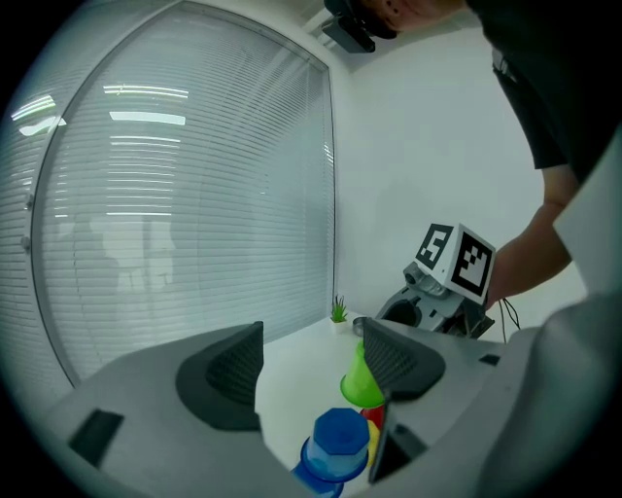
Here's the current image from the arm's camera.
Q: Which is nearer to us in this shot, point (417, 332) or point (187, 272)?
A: Point (417, 332).
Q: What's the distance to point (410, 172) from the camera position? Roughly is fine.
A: 19 inches.
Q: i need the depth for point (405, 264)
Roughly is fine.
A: 20 inches.
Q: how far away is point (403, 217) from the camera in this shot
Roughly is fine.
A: 20 inches.
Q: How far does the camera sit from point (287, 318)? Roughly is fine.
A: 21 inches.
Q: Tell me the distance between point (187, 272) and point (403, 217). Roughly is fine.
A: 29 inches.
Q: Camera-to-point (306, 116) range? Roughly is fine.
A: 22 inches.
